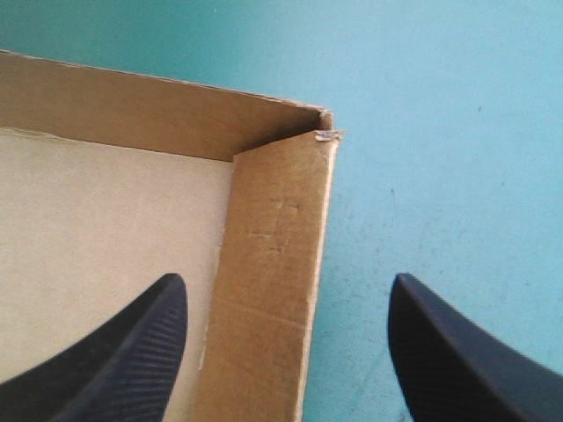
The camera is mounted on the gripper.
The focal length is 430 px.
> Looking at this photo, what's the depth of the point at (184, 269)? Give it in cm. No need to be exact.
It's roughly 29 cm from the lens.
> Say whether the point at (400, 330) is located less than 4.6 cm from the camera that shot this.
no
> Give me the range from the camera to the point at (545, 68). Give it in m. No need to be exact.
I'd estimate 0.33 m.
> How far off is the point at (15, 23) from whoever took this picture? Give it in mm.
Looks like 334 mm.
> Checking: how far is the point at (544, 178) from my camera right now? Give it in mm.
311 mm or so.
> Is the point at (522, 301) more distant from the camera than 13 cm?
yes
